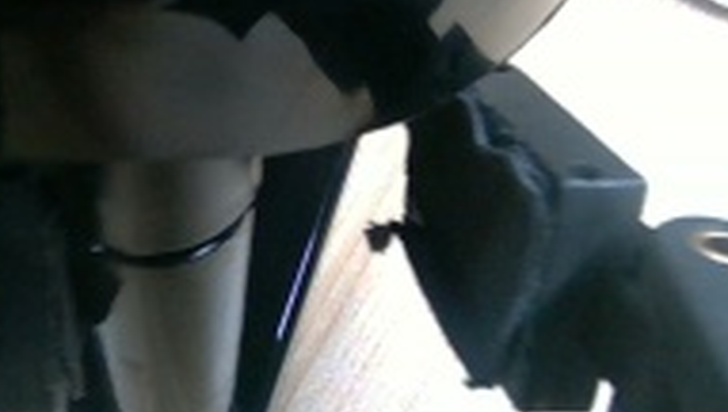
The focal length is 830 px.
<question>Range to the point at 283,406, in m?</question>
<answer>0.138</answer>
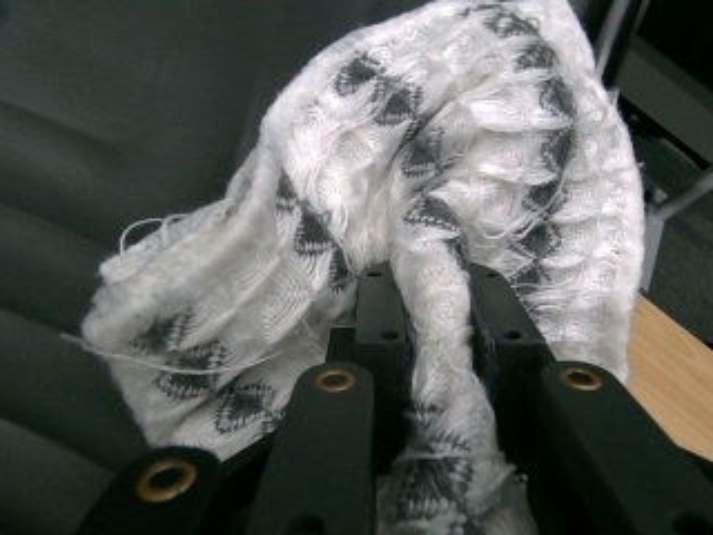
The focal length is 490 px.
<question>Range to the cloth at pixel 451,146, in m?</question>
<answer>0.118</answer>
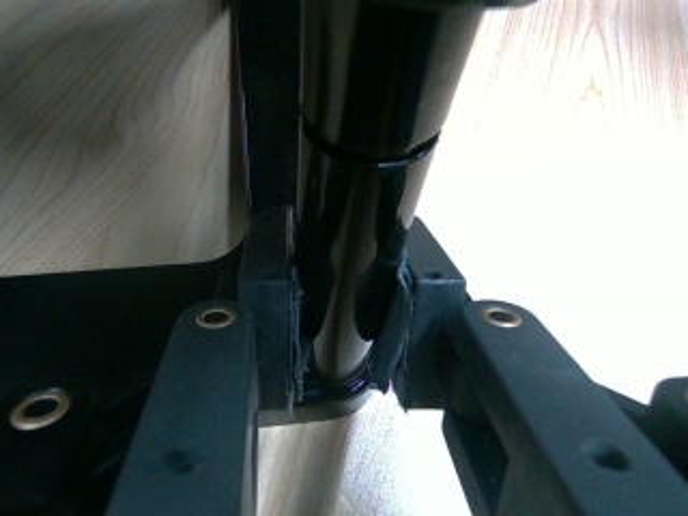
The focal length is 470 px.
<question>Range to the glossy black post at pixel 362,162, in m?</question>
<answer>0.062</answer>
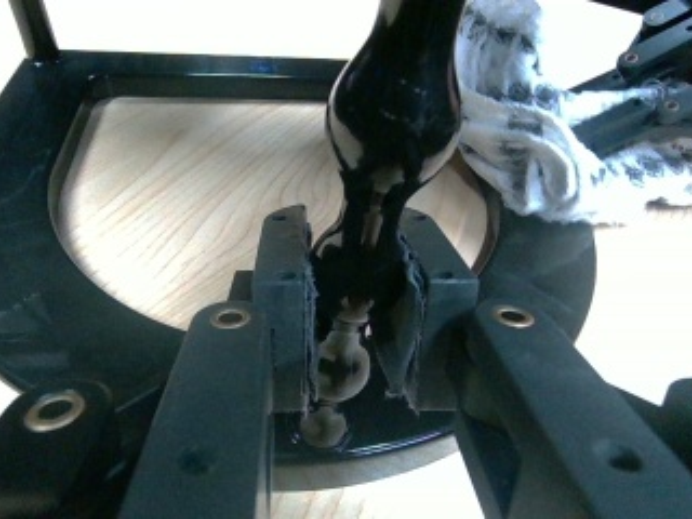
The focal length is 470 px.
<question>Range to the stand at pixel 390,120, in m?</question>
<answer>0.069</answer>
